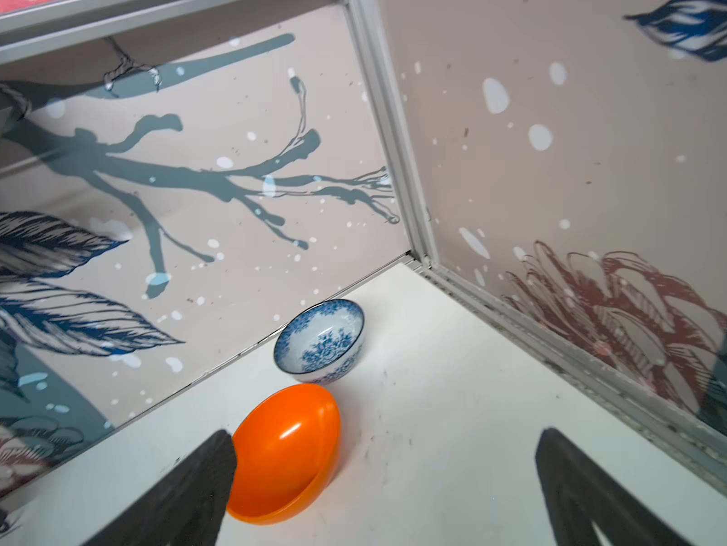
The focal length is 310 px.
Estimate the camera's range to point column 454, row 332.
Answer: 38.3 centimeters
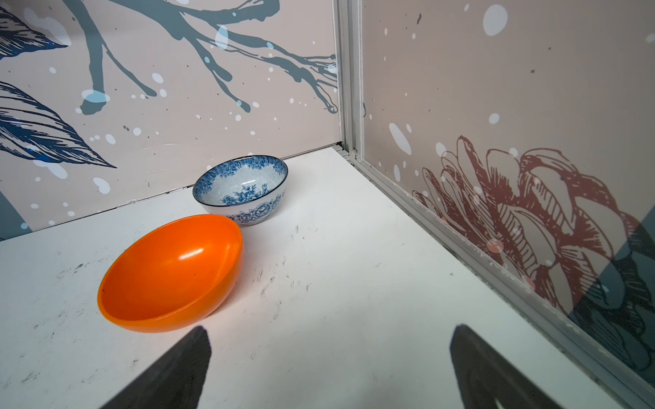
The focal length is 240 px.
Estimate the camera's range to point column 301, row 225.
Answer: 32.1 centimeters
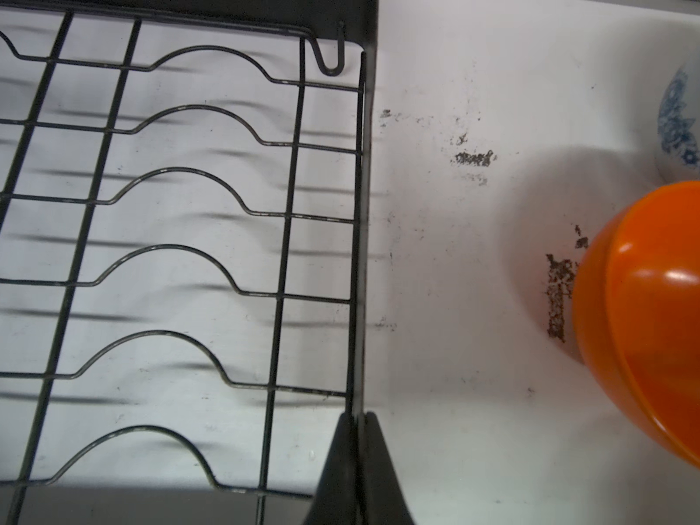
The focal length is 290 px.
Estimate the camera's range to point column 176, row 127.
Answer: 17.6 centimeters
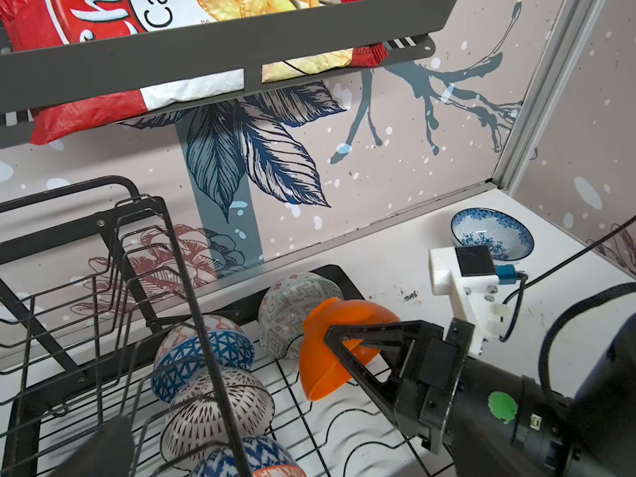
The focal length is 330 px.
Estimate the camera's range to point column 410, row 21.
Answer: 29.3 centimeters
